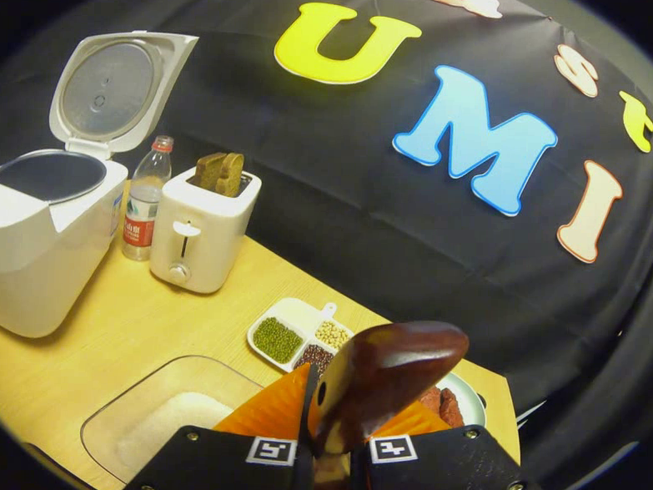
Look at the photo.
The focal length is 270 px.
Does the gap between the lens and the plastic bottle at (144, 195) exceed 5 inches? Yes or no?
yes
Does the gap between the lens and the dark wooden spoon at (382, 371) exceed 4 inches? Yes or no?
no
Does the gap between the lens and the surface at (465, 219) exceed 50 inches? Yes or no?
no
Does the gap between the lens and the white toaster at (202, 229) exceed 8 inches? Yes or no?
yes
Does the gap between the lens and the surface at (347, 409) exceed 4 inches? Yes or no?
no
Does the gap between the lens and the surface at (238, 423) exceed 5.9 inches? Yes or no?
no
